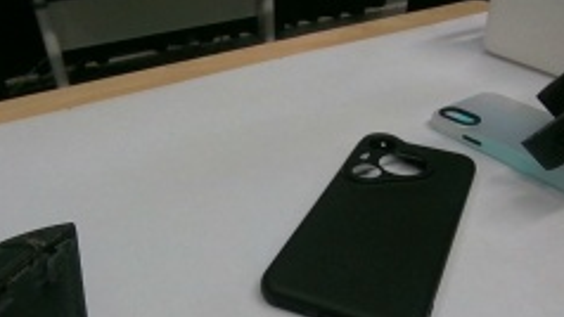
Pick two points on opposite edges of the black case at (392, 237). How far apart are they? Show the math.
Real size ≈ 7.5 cm
Edge pixels: (310, 210), (447, 256)
Size in the image = √((447 − 310)² + (256 − 210)²) = 145 px
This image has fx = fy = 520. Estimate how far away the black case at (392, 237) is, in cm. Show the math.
Distance from the camera = focal length × real size ÷ size in the image = 520 × 7.5 ÷ 145 = 26.9 cm
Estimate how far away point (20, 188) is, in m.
0.316
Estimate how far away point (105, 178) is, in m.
0.324
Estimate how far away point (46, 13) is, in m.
1.496
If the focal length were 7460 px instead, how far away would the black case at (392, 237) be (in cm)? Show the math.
Distance from the camera = focal length × real size ÷ size in the image = 7460 × 7.5 ÷ 145 = 385.9 cm
